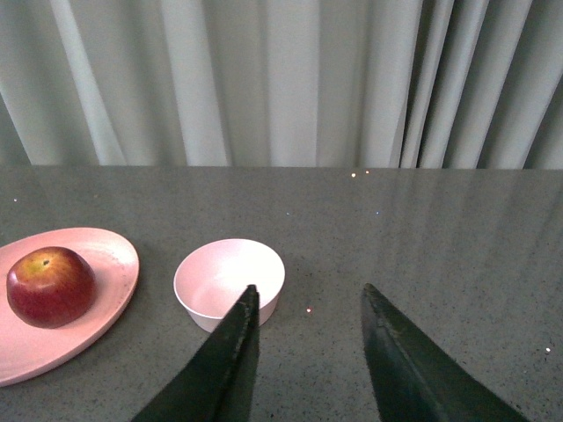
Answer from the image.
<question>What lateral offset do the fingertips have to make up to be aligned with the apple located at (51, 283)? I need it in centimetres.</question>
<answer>Should be 24.5 cm to the left.</answer>
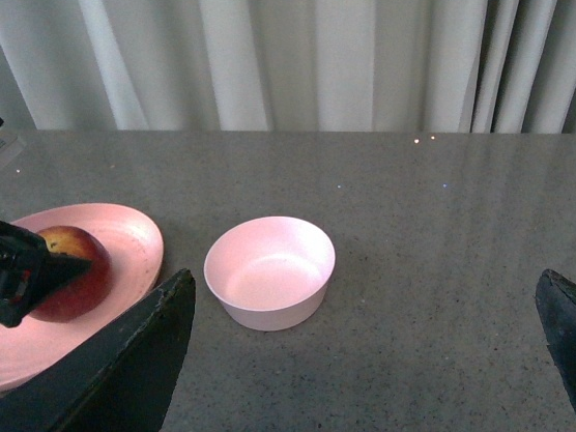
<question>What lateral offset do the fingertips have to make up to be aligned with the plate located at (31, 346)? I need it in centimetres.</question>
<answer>Should be 26.8 cm to the left.</answer>
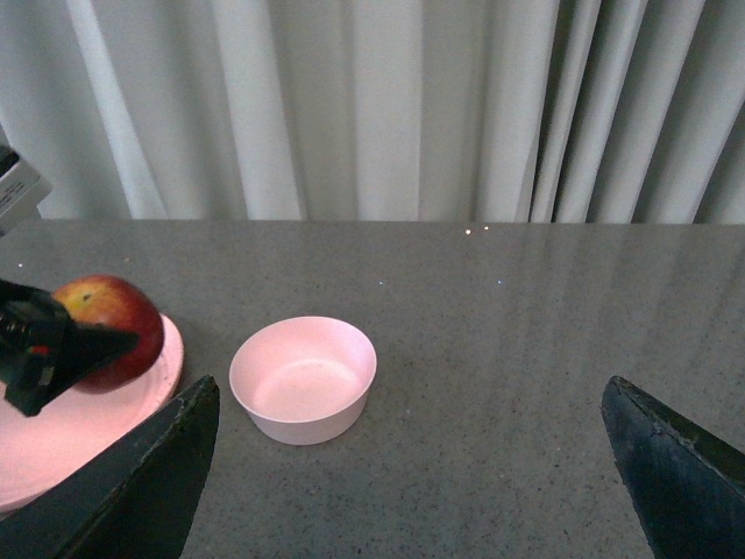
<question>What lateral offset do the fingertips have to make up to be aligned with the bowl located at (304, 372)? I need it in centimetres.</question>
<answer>Should be 7.4 cm to the left.</answer>
